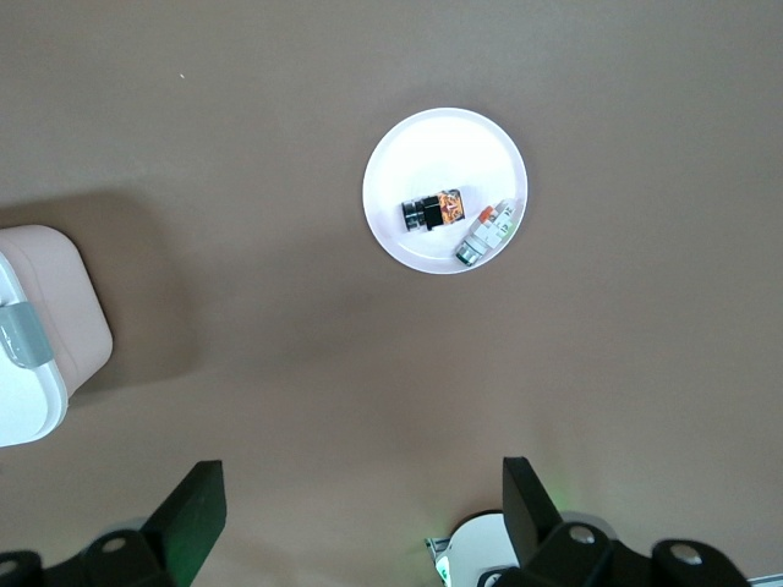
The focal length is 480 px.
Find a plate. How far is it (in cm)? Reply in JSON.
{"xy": [430, 148], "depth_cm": 53.2}
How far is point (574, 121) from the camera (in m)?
0.52
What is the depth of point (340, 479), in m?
0.68
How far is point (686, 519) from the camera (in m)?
0.68
